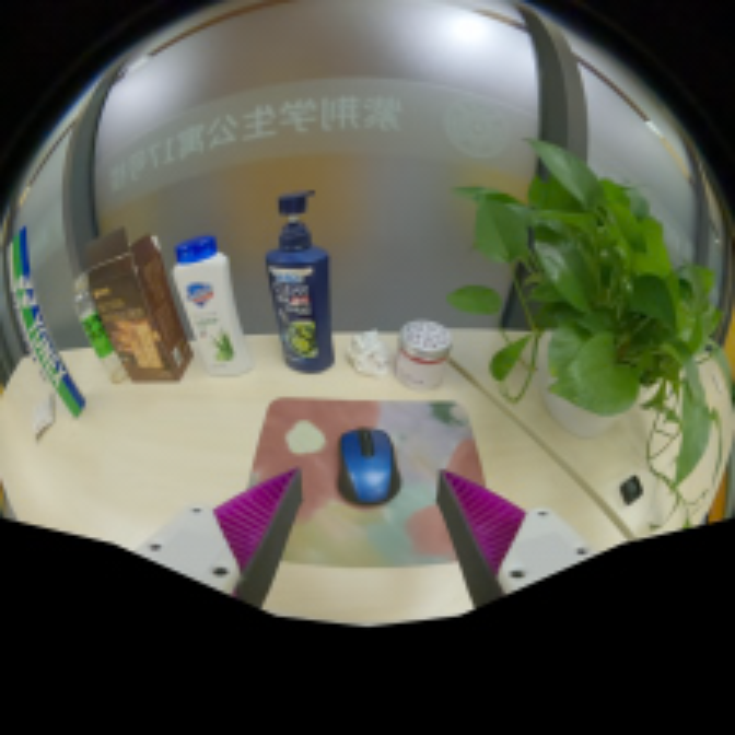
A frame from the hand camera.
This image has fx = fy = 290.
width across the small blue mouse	2.0 inches
